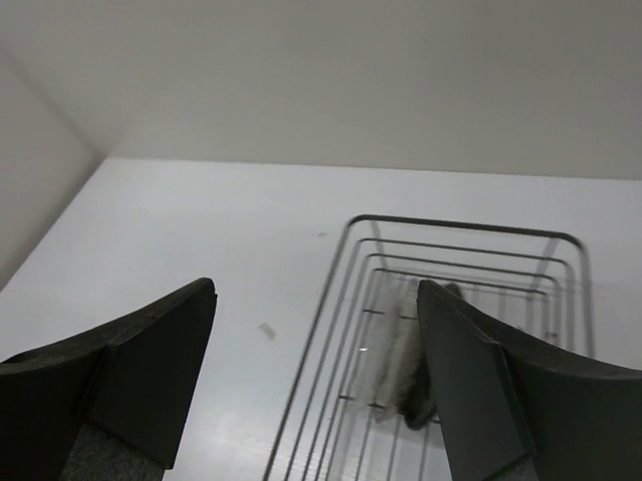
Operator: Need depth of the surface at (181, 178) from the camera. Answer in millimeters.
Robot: 774 mm
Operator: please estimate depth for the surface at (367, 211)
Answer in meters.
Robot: 0.613 m
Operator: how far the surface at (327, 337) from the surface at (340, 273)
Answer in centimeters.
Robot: 9.6 cm
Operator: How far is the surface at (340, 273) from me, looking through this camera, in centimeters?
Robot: 56.1 cm
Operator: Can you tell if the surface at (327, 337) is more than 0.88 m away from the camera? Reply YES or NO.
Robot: NO
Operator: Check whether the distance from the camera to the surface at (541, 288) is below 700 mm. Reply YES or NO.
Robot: YES
